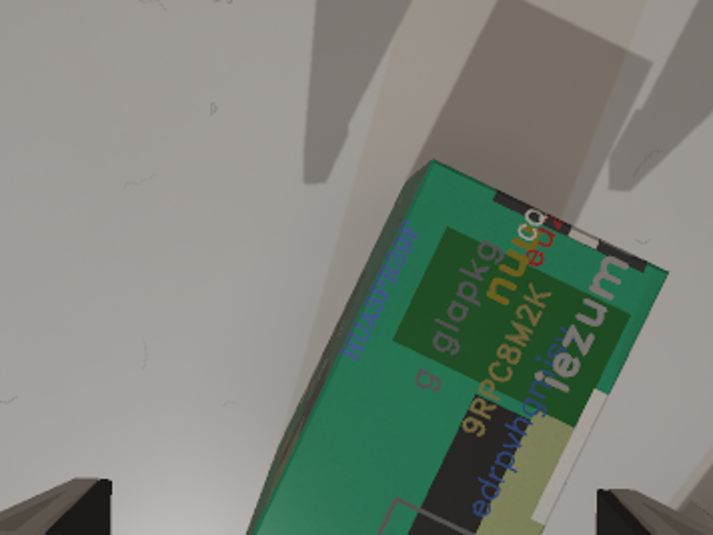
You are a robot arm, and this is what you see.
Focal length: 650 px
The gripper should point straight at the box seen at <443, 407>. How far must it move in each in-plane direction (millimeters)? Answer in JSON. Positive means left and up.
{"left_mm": -18, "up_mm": 16}
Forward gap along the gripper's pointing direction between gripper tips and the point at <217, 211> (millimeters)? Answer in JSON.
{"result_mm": 99}
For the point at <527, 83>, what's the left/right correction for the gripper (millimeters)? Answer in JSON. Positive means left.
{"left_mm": -58}
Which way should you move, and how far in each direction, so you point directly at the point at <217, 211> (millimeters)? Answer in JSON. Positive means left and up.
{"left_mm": 47, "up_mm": 59}
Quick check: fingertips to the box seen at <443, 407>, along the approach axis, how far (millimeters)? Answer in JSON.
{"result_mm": 12}
